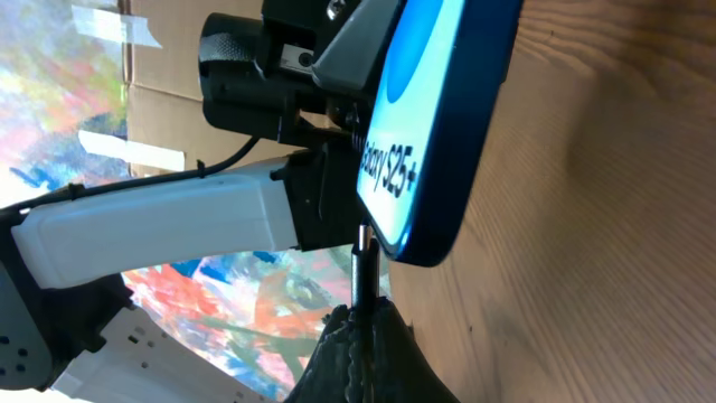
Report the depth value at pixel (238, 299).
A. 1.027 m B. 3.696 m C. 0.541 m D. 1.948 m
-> A
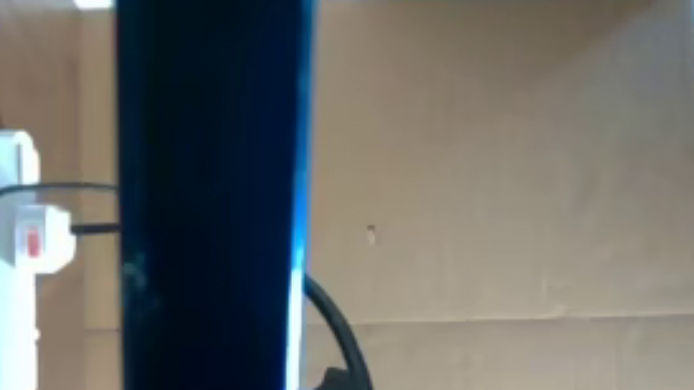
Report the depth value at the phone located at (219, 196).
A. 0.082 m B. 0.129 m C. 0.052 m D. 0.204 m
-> C
